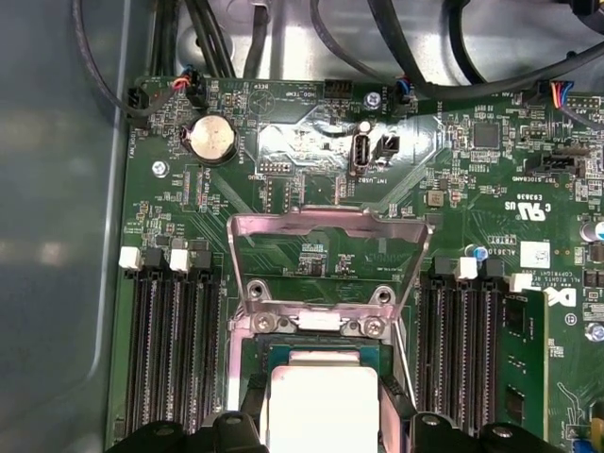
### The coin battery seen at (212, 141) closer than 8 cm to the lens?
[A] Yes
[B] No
B

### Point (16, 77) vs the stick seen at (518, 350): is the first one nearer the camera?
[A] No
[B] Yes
B

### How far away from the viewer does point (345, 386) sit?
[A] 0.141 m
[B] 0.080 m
A

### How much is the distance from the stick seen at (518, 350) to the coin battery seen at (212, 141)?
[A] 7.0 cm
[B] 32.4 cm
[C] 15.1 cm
C

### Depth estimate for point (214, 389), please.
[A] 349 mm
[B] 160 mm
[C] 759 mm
B

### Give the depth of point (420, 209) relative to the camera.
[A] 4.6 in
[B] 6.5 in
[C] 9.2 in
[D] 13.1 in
B

